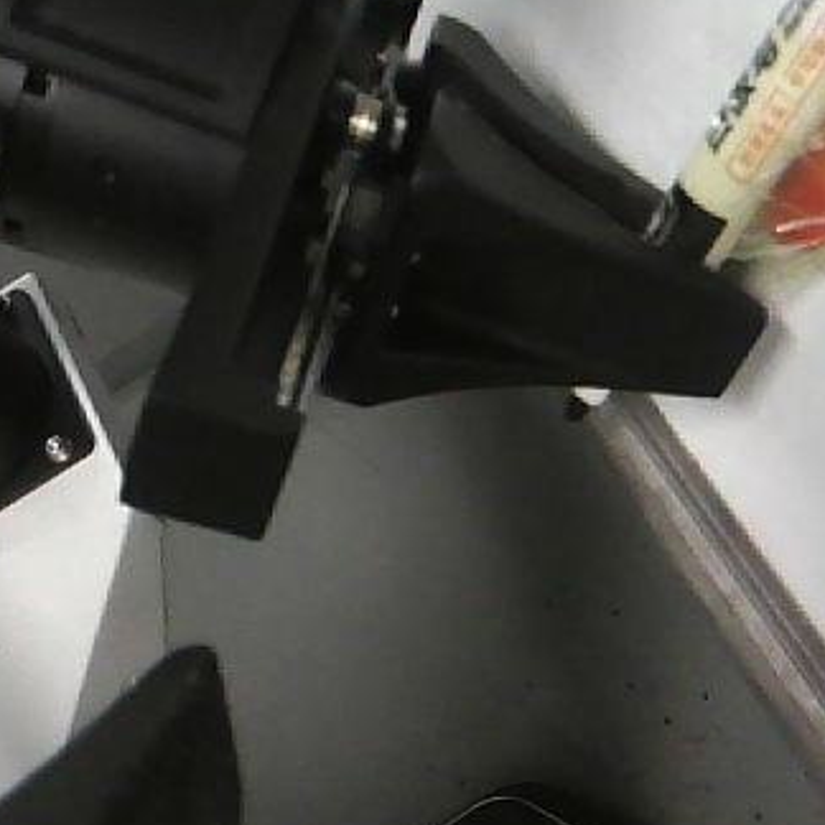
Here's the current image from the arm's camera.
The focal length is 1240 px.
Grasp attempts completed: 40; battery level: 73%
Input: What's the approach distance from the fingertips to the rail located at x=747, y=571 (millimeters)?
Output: 124
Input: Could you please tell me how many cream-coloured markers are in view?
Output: Just one
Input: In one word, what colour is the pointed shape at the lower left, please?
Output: Black
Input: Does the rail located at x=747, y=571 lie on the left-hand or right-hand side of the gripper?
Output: right
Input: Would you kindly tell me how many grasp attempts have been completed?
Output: So far, 40 grasp attempts have been completed.
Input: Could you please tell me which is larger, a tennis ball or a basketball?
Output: A basketball
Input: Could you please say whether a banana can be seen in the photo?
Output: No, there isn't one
